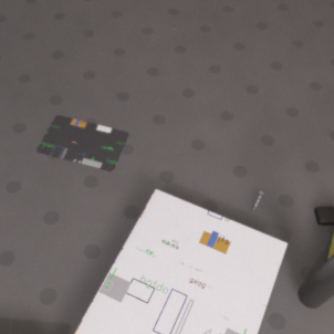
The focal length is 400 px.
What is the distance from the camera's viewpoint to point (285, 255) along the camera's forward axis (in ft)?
1.205

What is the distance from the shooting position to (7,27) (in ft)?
1.763

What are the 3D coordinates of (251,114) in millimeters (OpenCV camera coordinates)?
(95, -58, 467)

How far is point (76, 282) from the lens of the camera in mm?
343

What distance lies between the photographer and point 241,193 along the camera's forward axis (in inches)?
15.94

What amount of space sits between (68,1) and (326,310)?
50.0 centimetres

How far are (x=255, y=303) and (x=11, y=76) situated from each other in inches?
14.78

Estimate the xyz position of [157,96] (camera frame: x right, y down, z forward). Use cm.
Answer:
(-1.1, -8.0, 47.6)

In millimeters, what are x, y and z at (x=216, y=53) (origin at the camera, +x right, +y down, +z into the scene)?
(61, -141, 524)

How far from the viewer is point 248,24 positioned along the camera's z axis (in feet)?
1.837

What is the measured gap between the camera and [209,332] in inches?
11.64

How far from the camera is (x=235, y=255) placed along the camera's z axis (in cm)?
33.4

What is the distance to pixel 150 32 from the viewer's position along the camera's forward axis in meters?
0.542

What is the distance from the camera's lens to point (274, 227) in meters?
0.384
